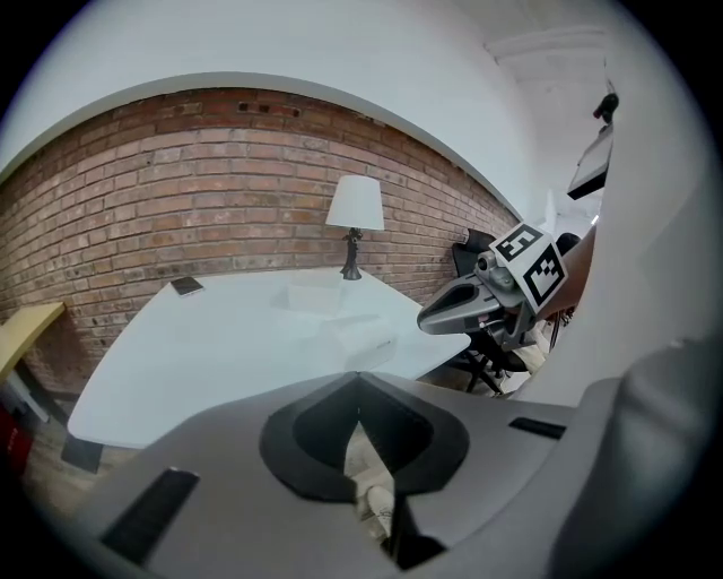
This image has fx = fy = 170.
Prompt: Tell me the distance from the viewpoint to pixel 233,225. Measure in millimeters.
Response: Roughly 512 millimeters.

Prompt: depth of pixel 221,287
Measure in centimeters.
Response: Roughly 45.6 centimeters.

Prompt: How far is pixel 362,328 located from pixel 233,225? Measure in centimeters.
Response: Roughly 60.3 centimeters.

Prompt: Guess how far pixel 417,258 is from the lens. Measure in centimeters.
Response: Roughly 104.7 centimeters.

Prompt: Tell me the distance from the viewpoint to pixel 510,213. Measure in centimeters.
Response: Roughly 161.1 centimeters.

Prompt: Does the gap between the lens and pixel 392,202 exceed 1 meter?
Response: No.

